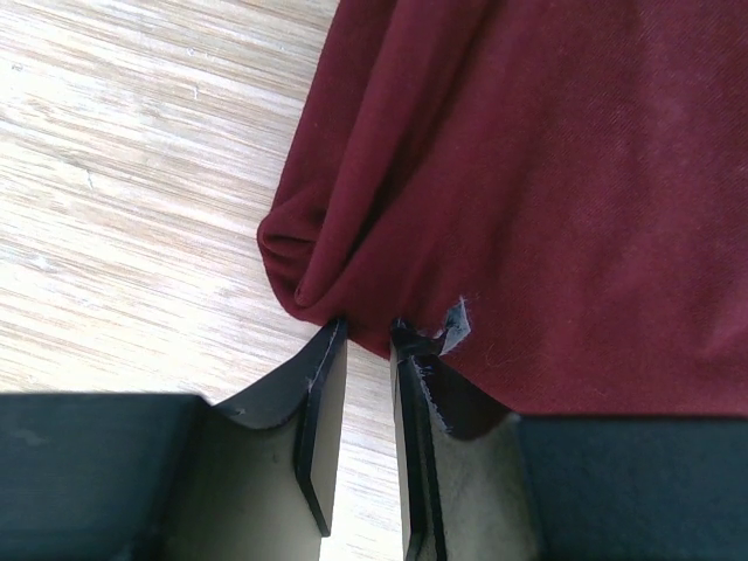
Where's the maroon cloth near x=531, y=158 relative to the claw, left or right?
Right
Ignoring left-right and up-down, how far ahead of the fingers along the gripper's axis is the maroon cloth? A rough figure will do. Don't use digits.
Three centimetres
